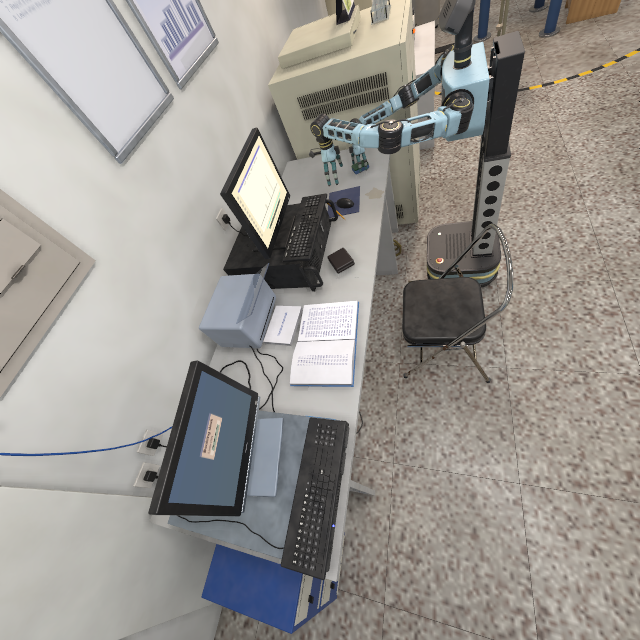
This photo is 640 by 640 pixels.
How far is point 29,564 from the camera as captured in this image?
32.82 inches

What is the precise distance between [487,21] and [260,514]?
17.938ft

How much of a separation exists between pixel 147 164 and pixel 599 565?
2.442m

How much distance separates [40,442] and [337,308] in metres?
1.091

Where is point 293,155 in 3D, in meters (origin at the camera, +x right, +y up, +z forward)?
(-0.207, 1.285, 2.408)

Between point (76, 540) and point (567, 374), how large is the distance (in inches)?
88.08

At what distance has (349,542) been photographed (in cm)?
158.1

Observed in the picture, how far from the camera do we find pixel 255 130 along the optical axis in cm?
130.3

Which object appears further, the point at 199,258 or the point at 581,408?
the point at 581,408

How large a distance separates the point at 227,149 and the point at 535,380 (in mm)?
2098

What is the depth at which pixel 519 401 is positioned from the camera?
1672 millimetres

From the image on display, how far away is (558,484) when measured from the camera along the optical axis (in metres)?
1.445

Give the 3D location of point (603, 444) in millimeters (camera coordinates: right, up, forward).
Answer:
(1351, -593, 1470)

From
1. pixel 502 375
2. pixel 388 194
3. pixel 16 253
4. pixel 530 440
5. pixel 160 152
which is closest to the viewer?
pixel 16 253

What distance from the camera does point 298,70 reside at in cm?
182.2

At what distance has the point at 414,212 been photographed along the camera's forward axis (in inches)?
96.27

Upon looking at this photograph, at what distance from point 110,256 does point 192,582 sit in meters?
1.442

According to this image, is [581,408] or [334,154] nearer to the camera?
[334,154]

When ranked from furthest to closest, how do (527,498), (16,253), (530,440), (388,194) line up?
(388,194) > (530,440) > (527,498) > (16,253)

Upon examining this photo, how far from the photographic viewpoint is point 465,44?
3.782 ft

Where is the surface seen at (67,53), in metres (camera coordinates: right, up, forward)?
(-0.766, 0.809, 0.936)

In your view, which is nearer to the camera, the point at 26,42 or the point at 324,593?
the point at 26,42

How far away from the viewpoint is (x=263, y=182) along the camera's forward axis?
134.5cm
